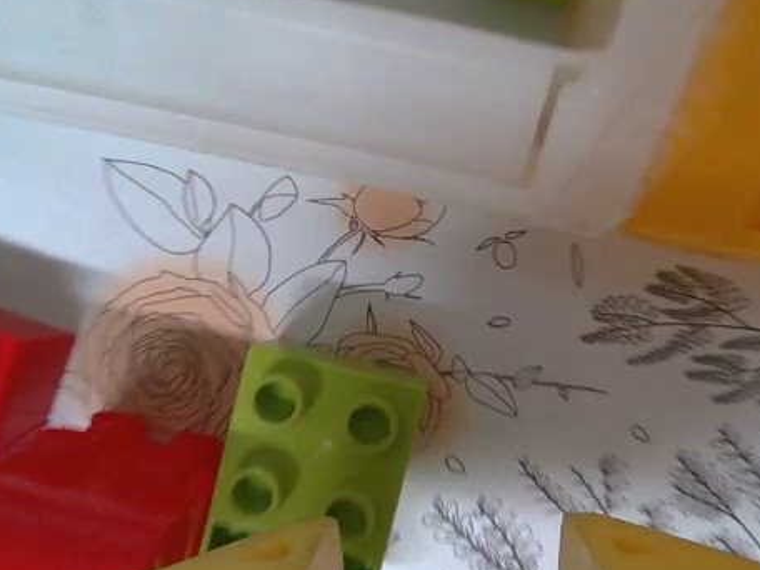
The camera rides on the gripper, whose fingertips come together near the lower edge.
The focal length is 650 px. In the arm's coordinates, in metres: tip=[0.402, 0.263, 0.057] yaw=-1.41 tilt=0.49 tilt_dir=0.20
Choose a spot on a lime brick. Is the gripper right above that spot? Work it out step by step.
Lime brick: at (304, 457)
Going straight down, the gripper lands at: (453, 485)
Error right in the picture ≈ -0.025 m
Error up in the picture ≈ 0.009 m
Picture right, in the arm's axes = (cos(yaw), sin(yaw)) = (cos(-1.41), sin(-1.41)) = (0.160, -0.987)
Picture up, in the arm's axes = (-sin(yaw), cos(yaw)) = (0.987, 0.160)
Move = error right · picture right + error up · picture up = -0.025 · (0.160, -0.987) + 0.009 · (0.987, 0.160) = (0.005, 0.026) m
Goal = tip + move = (0.402, 0.263) + (0.005, 0.026) = (0.407, 0.289) m
Distance to move = √(0.005² + 0.026²) = 0.026 m
Lined up (within 0.02 m)? 0.026 ≥ 0.02, so no
